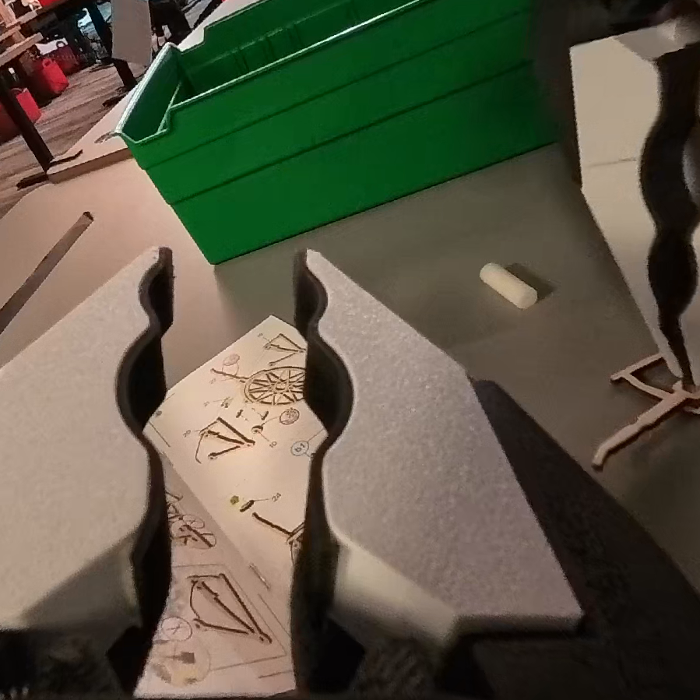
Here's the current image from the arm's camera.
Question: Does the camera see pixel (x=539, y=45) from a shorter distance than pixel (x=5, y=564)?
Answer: No

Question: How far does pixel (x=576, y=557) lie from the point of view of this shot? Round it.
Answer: 8 centimeters

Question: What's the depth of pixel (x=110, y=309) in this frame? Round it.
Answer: 10 centimeters

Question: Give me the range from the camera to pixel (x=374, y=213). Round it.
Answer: 37 centimeters

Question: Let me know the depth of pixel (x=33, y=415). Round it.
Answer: 8 centimeters

